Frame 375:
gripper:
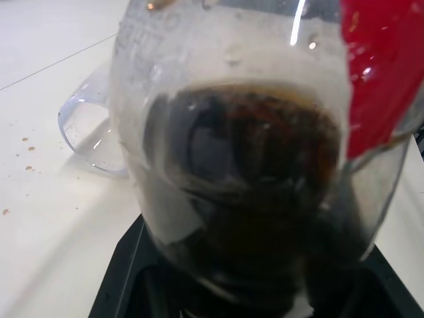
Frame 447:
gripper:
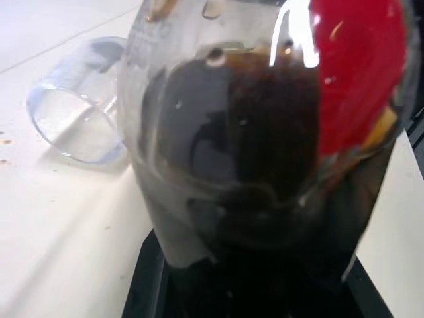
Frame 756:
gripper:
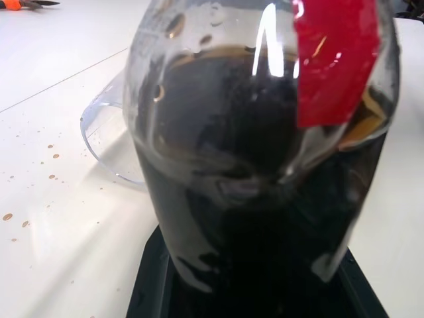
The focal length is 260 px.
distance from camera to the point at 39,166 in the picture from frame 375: 18.2 cm
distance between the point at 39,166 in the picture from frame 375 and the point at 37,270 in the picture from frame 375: 7.9 cm
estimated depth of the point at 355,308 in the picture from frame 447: 6.0 cm
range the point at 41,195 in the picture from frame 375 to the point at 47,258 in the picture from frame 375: 4.7 cm
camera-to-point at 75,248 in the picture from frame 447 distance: 13.3 cm
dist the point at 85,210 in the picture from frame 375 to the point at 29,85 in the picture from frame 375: 17.4 cm
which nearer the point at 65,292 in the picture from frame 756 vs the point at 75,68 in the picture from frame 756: the point at 65,292 in the picture from frame 756
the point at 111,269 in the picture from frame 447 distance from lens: 12.7 cm
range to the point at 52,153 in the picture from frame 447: 17.9 cm
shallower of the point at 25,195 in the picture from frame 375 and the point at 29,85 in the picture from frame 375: the point at 25,195 in the picture from frame 375
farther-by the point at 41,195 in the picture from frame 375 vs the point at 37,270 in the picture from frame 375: 3.3 cm
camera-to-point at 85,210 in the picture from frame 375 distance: 15.9 cm
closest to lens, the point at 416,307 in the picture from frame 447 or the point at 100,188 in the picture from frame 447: the point at 416,307 in the picture from frame 447
